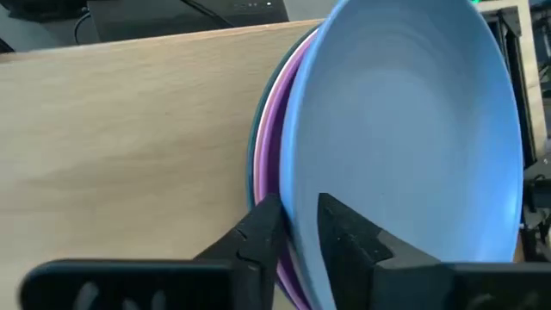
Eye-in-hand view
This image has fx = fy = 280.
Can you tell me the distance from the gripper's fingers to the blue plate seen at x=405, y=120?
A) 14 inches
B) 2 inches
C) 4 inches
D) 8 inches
C
